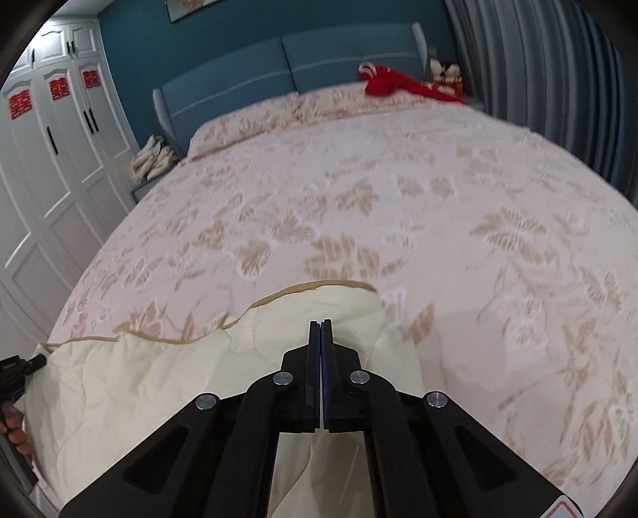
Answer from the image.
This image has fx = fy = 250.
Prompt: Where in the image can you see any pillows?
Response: (279, 115)

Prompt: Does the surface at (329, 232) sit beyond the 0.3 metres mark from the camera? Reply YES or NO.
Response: YES

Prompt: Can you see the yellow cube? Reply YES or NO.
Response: NO

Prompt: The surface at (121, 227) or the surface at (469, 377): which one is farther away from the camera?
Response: The surface at (121, 227) is the farther one.

